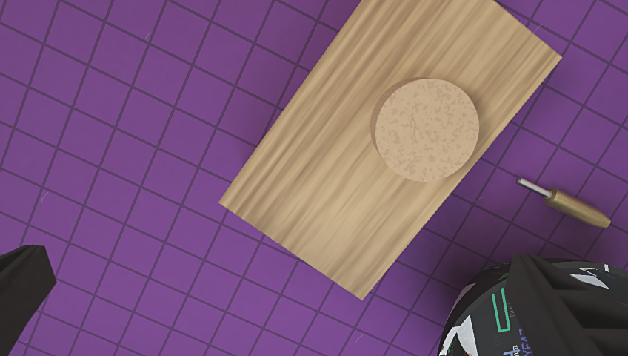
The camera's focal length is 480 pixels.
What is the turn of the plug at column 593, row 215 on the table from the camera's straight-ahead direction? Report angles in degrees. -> approx. 64 deg
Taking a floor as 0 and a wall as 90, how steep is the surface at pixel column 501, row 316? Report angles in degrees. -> approx. 0 deg
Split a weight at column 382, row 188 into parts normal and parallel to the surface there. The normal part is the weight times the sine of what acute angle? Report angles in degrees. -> approx. 90 deg
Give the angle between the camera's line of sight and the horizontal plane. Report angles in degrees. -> approx. 77 deg
